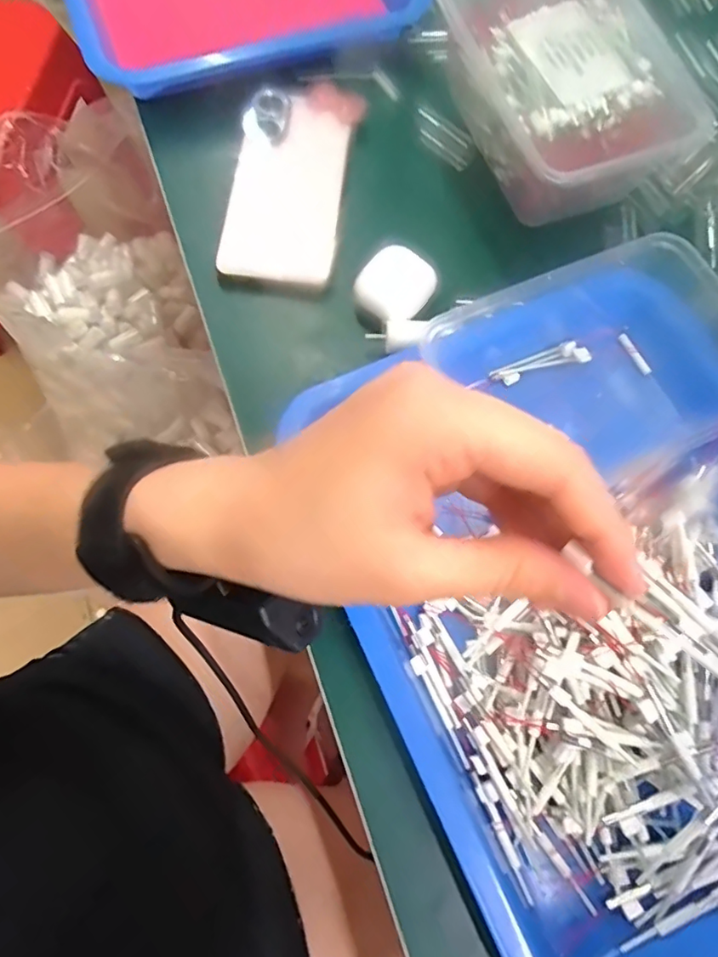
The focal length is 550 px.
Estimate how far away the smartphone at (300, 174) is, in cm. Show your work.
Edge pixels: (323, 82), (281, 287)
Real span across the line of sight ≈ 15.4 cm
Span in pixels = √((323 - 281)² + (287 - 82)²) = 209 px
Depth = focal length · real span / span in pixels = 550 · 15.4 / 209 = 40.5 cm
